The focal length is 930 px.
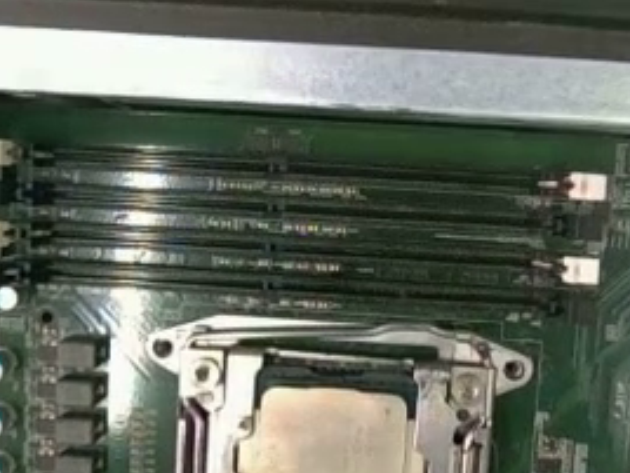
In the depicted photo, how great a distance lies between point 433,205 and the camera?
24.6 cm

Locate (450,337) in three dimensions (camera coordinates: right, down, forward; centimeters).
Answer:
(3.6, 2.7, 24.5)

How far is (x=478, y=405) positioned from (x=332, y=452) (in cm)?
4.1

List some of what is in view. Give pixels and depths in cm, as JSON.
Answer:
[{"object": "socket", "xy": [330, 365], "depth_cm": 25.0}, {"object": "cpu", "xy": [330, 471], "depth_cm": 24.6}]

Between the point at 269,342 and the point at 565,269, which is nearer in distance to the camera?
the point at 565,269

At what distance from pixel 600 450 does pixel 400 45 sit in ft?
0.604

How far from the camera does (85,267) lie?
255 millimetres

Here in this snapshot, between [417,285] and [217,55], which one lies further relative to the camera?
[417,285]

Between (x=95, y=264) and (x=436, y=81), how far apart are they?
0.175m

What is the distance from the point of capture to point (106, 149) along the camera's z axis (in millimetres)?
253

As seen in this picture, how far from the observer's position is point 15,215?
0.248 meters

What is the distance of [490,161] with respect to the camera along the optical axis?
0.806ft

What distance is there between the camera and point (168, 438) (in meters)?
0.257

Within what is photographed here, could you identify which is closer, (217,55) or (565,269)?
(217,55)

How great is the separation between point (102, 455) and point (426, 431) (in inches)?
3.54

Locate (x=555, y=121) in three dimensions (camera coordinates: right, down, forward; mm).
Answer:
(25, -12, 97)

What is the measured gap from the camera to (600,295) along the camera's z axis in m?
0.246

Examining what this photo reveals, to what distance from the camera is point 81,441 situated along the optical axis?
0.830 feet
